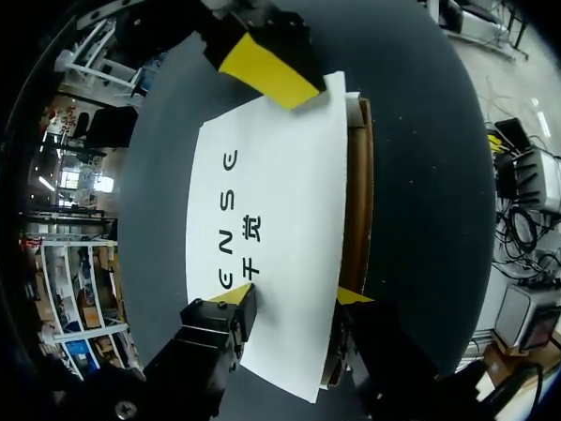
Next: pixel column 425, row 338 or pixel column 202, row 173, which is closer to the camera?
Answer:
pixel column 425, row 338
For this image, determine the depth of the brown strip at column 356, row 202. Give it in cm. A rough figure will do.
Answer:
12
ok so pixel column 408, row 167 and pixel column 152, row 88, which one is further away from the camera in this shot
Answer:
pixel column 152, row 88
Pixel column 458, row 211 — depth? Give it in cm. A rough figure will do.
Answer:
10
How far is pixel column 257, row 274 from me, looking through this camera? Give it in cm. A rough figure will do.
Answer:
11
